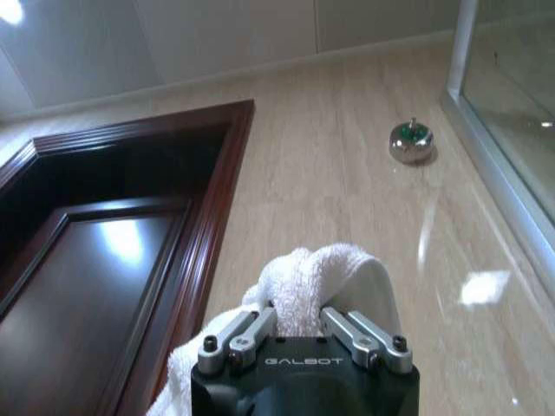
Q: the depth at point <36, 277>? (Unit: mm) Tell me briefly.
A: About 800 millimeters from the camera.
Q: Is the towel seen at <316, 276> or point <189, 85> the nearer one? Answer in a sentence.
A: Pretty sure it's the towel seen at <316, 276>.
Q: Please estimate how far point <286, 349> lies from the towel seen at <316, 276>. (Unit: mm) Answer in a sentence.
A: I'd say 48 millimeters.
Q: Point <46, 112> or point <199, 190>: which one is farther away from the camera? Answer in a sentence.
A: Point <46, 112> is deeper.
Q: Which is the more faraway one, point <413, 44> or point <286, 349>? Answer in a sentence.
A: Point <413, 44> lies farther out.
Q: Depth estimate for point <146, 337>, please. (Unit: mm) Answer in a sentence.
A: Point <146, 337> sits about 608 millimeters away.
